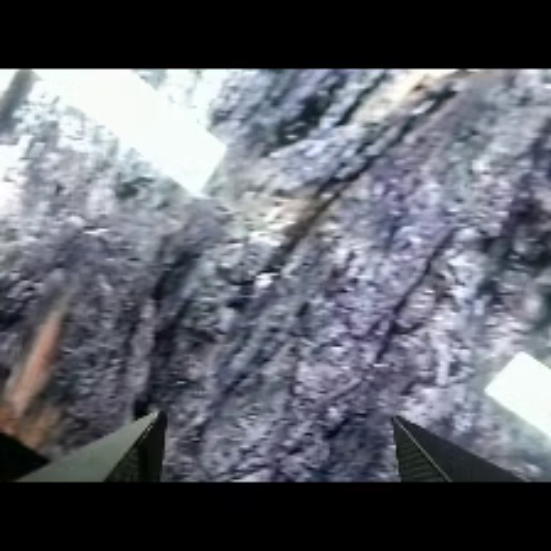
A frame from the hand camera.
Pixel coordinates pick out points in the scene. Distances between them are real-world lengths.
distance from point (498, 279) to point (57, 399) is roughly 25.2 centimetres
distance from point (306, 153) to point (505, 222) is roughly 10.5 centimetres
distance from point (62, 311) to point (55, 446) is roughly 8.4 centimetres
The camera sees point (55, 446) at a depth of 33.9 centimetres.
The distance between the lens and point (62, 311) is 31.9 centimetres.
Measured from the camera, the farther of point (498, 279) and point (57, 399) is point (57, 399).
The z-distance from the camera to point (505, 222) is 28.2 centimetres.
